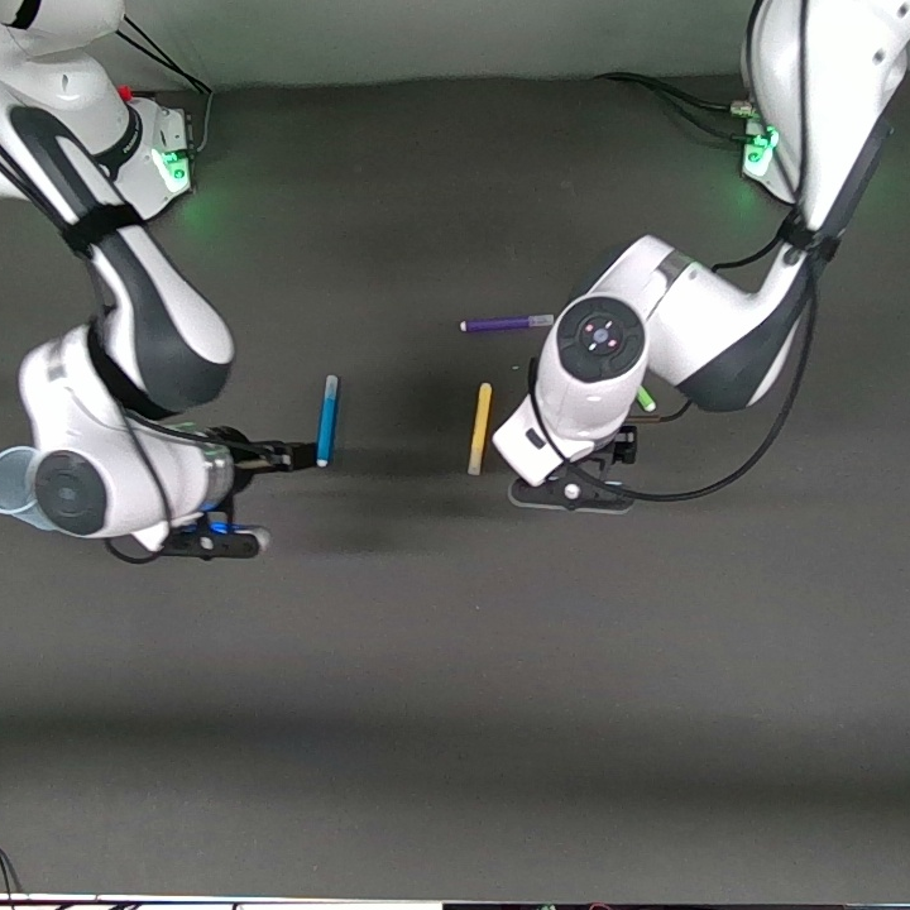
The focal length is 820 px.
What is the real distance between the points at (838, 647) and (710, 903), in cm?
33.3
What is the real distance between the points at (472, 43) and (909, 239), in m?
0.720
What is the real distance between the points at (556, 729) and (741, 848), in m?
0.240
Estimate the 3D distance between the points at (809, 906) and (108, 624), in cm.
89.0
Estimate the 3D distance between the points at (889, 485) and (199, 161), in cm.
111.4
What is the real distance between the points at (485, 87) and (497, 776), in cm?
102.8
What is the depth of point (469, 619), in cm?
103.9
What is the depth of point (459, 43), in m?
1.286
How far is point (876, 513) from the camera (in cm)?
105.8
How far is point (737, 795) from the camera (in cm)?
95.3
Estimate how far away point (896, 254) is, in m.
1.193
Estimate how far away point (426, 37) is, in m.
1.271
